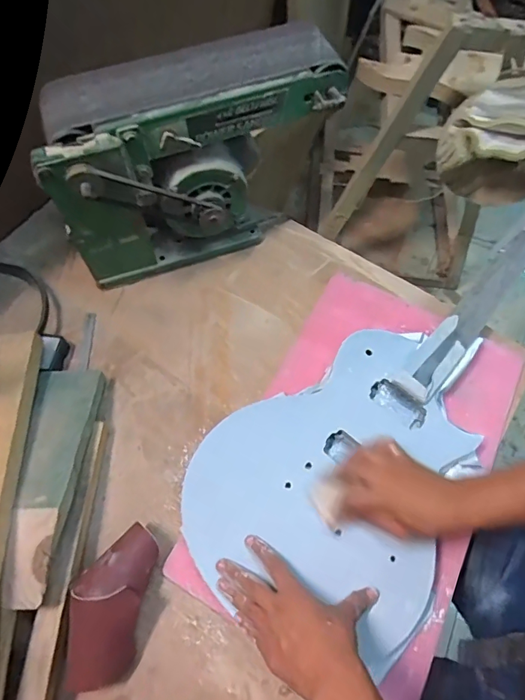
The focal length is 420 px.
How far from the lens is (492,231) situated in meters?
1.624

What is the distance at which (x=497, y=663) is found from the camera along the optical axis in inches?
16.16

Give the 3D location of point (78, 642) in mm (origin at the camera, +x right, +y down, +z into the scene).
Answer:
(-198, 314, 455)

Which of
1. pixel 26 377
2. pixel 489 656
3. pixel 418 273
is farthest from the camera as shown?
pixel 418 273

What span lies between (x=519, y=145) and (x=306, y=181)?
3.455 ft

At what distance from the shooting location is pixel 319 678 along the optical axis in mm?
371

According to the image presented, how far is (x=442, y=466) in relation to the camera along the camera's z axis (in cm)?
55.9

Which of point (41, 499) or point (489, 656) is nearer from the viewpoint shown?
point (489, 656)

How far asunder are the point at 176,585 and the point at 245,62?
0.688 meters

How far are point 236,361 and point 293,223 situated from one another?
293 mm

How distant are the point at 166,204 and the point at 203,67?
0.190 m

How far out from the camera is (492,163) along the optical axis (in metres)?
0.824

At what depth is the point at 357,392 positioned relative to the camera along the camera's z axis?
1.978 ft

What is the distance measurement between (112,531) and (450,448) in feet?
1.528

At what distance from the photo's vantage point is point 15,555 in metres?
0.482

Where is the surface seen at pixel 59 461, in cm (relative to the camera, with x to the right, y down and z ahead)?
(-25.8, 14.1, 53.5)

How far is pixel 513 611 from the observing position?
1.538 feet

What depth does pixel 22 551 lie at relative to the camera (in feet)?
1.590

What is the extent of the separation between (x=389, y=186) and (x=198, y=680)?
5.325 feet

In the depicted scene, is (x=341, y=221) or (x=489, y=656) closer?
(x=489, y=656)

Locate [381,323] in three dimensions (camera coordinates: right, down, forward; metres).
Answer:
(0.197, -0.044, 0.700)

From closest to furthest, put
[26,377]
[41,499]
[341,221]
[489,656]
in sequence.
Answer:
[489,656]
[41,499]
[26,377]
[341,221]

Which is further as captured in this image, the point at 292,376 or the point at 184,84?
the point at 292,376
